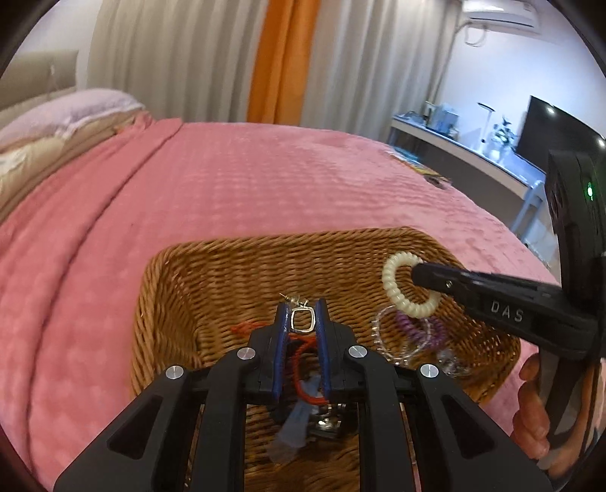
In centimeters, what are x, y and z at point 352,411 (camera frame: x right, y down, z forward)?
(2.7, 8.7, 10.2)

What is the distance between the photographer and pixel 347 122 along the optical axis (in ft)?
5.698

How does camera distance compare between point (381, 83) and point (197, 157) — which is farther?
point (381, 83)

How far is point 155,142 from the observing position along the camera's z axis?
56.3 centimetres

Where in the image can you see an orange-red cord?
(303, 354)

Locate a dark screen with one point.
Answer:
(545, 129)

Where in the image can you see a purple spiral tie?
(413,329)

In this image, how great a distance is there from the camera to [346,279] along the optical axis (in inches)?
8.85

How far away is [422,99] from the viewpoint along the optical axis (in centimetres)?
170.1

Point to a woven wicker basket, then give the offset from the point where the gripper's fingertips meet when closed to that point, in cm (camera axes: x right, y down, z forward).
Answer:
(212,280), offset (-7.2, -1.1, 4.6)

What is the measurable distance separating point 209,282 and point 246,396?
0.128 meters

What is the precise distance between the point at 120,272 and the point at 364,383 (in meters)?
0.253

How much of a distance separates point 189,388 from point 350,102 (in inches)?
81.04

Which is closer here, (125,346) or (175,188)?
(125,346)

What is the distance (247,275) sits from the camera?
0.614ft

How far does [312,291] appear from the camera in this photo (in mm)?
213

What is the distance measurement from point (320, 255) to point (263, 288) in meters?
0.058

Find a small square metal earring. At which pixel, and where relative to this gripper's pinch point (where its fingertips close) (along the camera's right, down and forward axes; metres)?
(302, 321), offset (0.000, 0.001, -0.015)

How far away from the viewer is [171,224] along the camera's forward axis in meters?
0.275

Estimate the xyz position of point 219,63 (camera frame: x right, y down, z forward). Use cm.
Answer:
(-58.9, -131.6, 116.0)

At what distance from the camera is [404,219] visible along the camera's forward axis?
0.402 m

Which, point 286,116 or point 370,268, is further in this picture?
point 286,116
